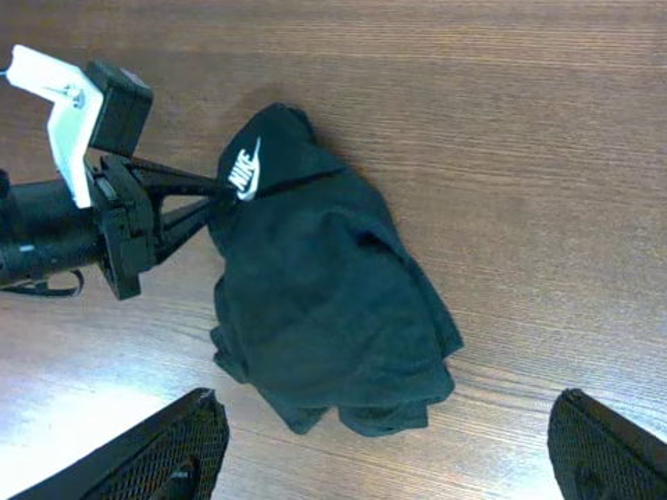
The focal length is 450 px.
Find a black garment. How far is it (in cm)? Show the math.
Position in the image: (338, 335)
Edges: (233, 210), (425, 410)
Apparent size = sqrt((425 - 233)^2 + (410 - 210)^2) = 277 px
Physical size ≈ 21.6 cm
Distance = focal length * physical size / apparent size = 450 * 21.6 / 277 = 35.1 cm
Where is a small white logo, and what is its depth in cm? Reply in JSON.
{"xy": [245, 171], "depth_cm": 35.2}
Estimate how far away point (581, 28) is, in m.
0.35
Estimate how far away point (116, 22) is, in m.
0.44
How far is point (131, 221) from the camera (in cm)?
26.0
